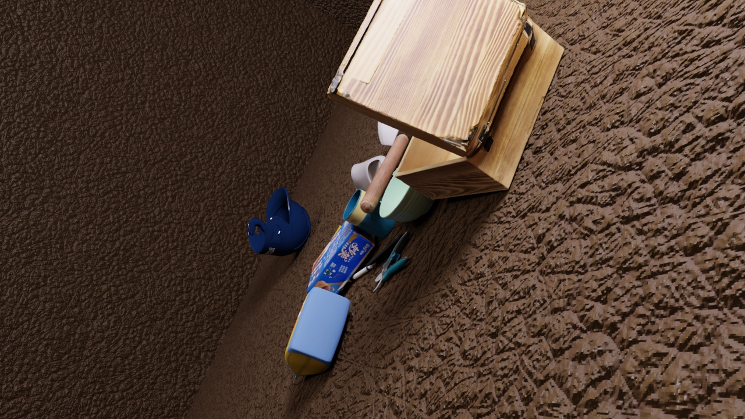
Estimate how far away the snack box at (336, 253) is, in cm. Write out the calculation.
Edges: (355, 228), (307, 292)
Actual size across the line of sight ≈ 20.3 cm
Apparent size = sqrt((355 - 307)^2 + (292 - 228)^2) = 80 px
Focal length ≈ 530 px
Depth = focal length * actual size / apparent size = 530 * 20.3 / 80 = 134.5 cm
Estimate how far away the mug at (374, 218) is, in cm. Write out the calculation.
Edges: (347, 202), (393, 227)
Actual size across the line of sight ≈ 12.4 cm
Apparent size = sqrt((393 - 347)^2 + (227 - 202)^2) = 52 px
Depth = focal length * actual size / apparent size = 530 * 12.4 / 52 = 126.4 cm
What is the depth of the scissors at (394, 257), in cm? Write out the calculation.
Edges: (410, 232), (373, 290)
Actual size across the line of sight ≈ 14.0 cm
Apparent size = sqrt((410 - 373)^2 + (290 - 232)^2) = 69 px
Depth = focal length * actual size / apparent size = 530 * 14.0 / 69 = 107.5 cm
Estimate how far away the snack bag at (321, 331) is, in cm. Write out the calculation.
Edges: (330, 291), (299, 375)
Actual size across the line of sight ≈ 20.6 cm
Apparent size = sqrt((330 - 299)^2 + (375 - 291)^2) = 90 px
Depth = focal length * actual size / apparent size = 530 * 20.6 / 90 = 121.3 cm
